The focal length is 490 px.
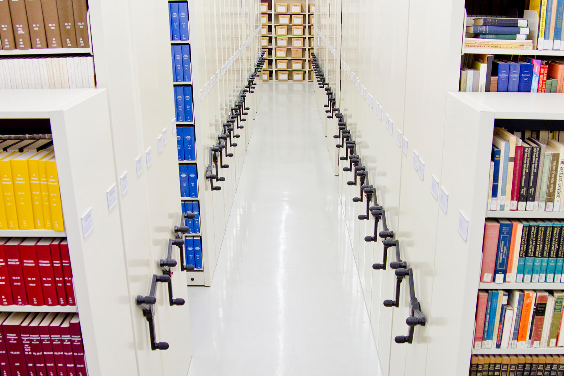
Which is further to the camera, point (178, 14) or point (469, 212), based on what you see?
point (178, 14)

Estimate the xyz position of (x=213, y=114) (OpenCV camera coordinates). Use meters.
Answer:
(-0.58, -0.63, 4.15)

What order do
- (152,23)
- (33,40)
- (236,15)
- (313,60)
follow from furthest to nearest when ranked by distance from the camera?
1. (313,60)
2. (236,15)
3. (152,23)
4. (33,40)

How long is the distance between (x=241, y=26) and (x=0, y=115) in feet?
18.0

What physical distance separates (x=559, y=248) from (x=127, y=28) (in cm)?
184

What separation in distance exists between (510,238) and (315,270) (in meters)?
2.66

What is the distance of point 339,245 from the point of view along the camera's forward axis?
4.67 m

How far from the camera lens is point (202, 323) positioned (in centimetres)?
353

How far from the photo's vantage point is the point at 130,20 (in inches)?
79.6

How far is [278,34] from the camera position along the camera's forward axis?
509 inches

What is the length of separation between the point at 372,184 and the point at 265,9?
1066 centimetres

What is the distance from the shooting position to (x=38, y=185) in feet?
5.16

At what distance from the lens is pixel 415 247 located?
230 centimetres

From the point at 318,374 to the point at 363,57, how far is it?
7.34 feet

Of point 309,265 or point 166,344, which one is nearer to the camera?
point 166,344

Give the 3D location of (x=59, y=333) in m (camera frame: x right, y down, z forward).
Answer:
(-0.78, 0.51, 1.71)

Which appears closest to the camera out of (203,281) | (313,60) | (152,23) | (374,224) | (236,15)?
(152,23)

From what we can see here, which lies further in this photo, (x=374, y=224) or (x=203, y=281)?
(x=203, y=281)

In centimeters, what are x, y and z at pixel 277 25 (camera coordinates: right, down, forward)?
(-12, -429, 1286)

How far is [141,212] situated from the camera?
2.15m

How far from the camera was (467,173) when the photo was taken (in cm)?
158

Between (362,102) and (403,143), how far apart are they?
4.13 feet

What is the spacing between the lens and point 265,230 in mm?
5016
